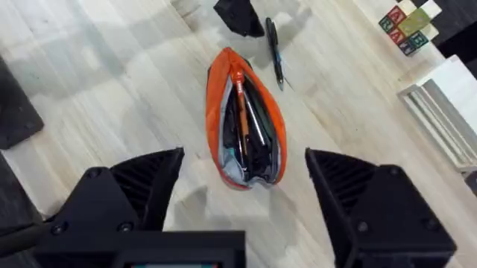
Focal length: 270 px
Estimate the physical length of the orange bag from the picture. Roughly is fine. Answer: ~208 millimetres
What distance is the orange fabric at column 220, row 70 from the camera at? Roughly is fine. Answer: ~414 millimetres
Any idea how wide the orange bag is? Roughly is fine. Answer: ~111 millimetres
